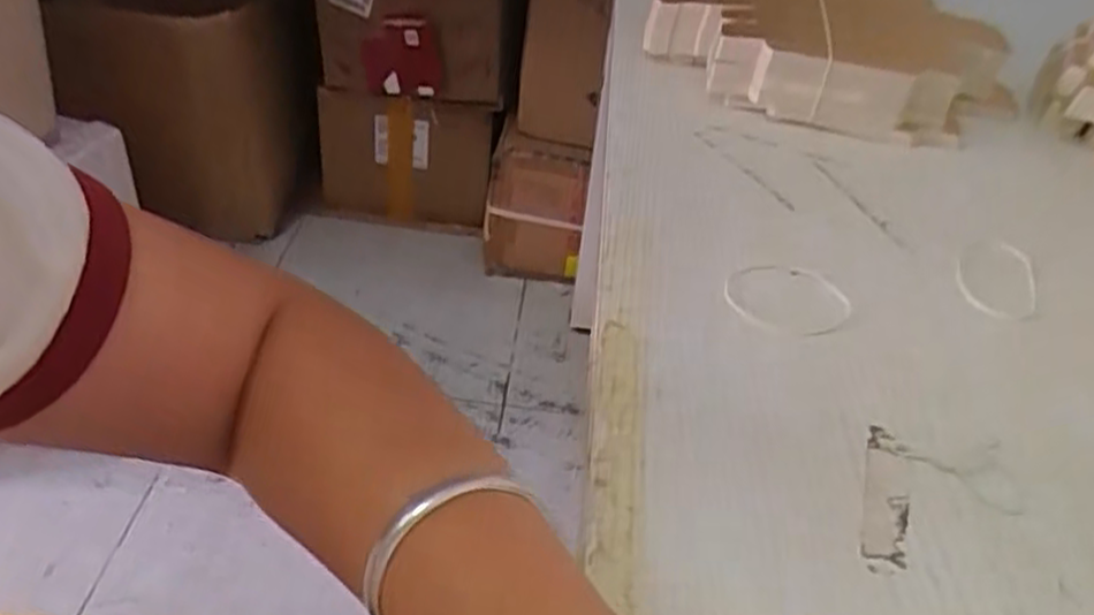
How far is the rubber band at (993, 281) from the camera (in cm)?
45.5
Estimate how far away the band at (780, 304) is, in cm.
42.4
